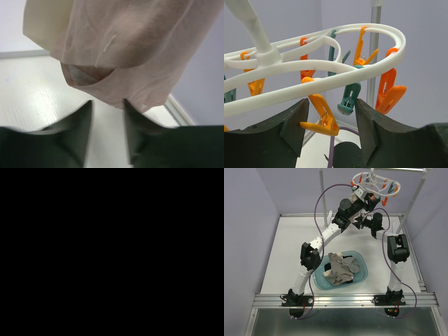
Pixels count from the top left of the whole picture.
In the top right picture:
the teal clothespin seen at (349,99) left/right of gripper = Right.
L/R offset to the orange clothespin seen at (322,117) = 9 mm to the left.
